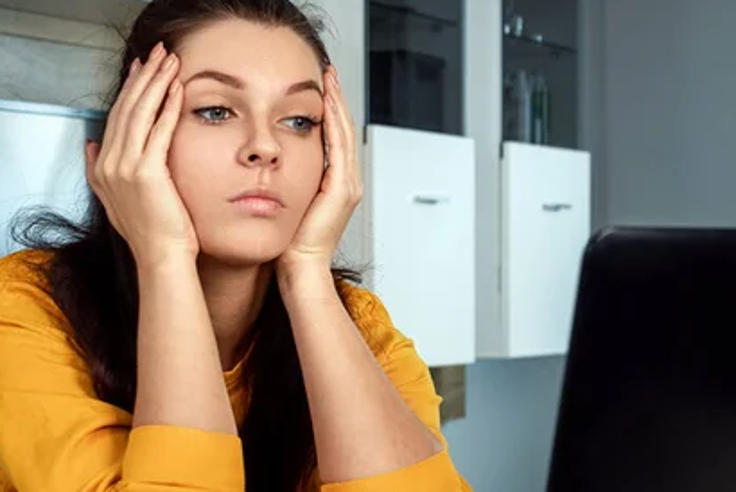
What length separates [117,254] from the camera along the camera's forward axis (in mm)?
1408

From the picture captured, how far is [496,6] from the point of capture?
3.31 m

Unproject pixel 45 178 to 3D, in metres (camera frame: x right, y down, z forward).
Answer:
(-0.49, -0.10, 2.16)

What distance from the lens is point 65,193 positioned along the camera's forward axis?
2.19 meters

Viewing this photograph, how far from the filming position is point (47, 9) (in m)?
2.41

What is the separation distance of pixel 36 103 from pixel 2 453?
122 cm

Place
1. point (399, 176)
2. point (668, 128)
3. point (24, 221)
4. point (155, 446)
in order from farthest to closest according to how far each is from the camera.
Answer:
point (668, 128) > point (399, 176) > point (24, 221) > point (155, 446)

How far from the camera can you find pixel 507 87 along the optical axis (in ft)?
11.1

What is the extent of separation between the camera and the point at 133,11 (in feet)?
7.83

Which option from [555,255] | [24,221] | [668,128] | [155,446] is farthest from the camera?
[668,128]

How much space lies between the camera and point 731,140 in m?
4.09

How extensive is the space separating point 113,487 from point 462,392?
98.7 inches

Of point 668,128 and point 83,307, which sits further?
point 668,128

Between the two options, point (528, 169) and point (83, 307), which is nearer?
point (83, 307)

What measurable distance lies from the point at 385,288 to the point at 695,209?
155 centimetres

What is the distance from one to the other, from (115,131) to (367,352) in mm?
309

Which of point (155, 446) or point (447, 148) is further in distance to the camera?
point (447, 148)

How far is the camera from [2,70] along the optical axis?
238 cm

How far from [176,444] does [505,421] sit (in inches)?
118

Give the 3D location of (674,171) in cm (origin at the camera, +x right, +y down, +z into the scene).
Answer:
(91, -22, 417)

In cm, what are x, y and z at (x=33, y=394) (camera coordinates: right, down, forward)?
(-28, 12, 118)

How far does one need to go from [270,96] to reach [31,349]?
1.05 feet

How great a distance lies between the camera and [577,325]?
1.73ft
